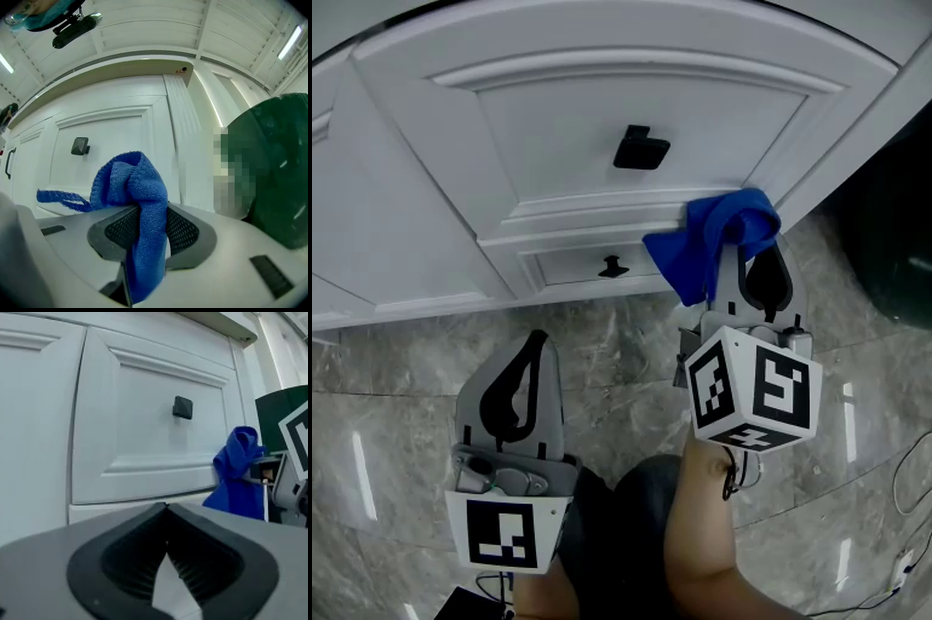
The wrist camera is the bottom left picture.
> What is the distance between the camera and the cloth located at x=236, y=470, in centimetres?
Approximately 22.0 centimetres
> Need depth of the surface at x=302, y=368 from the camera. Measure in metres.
Approximately 2.071 metres
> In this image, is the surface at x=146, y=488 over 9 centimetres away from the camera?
Yep
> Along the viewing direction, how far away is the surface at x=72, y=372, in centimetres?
Approximately 17.5 centimetres
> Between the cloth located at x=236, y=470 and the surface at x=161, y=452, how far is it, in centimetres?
Approximately 10.5 centimetres
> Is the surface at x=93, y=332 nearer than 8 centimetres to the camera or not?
Nope
